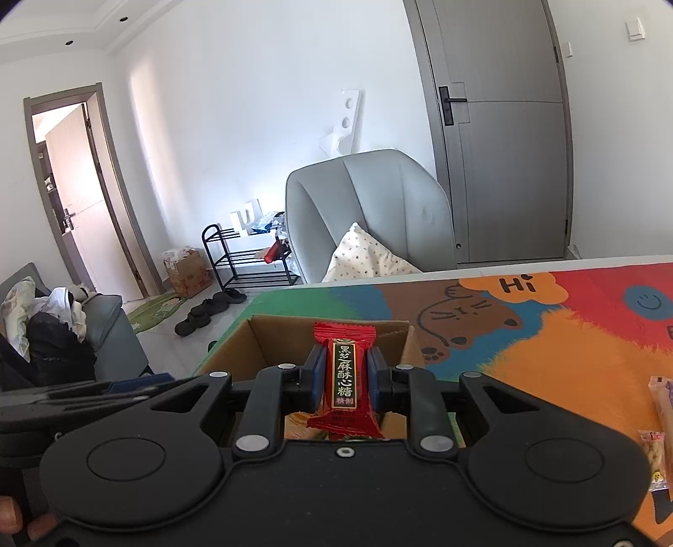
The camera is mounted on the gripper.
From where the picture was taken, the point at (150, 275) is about 242 cm away.
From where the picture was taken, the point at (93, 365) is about 108 cm away.
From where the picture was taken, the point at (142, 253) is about 231 cm away.
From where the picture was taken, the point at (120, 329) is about 126 cm away.
